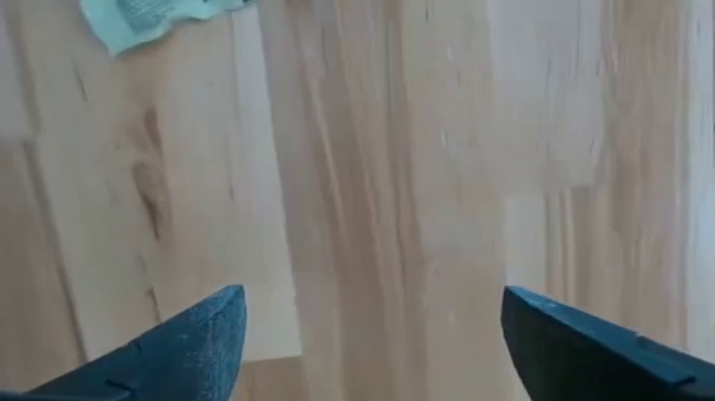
To aim at the pale green packet at pixel (x=130, y=22), where should the TCP go, across and up or down?
Answer: The offset is 8.8 centimeters to the left and 7.5 centimeters up.
how far forward must the claw go to be level with the pale green packet at pixel (x=130, y=22)
Answer: 7.4 centimeters.
